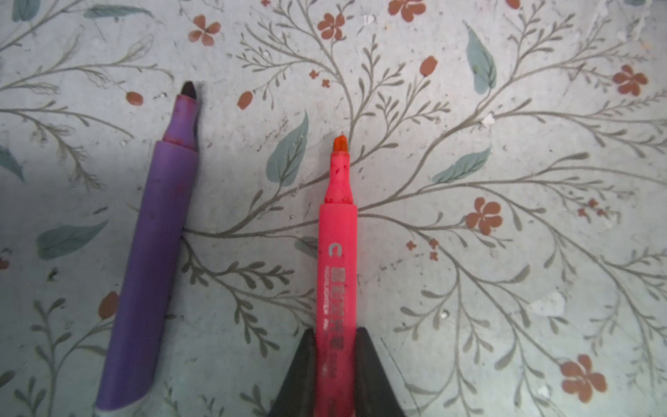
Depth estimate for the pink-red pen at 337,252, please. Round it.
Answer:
9 cm
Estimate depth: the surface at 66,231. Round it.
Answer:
10 cm
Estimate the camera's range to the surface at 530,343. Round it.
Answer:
10 cm
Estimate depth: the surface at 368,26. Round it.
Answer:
11 cm
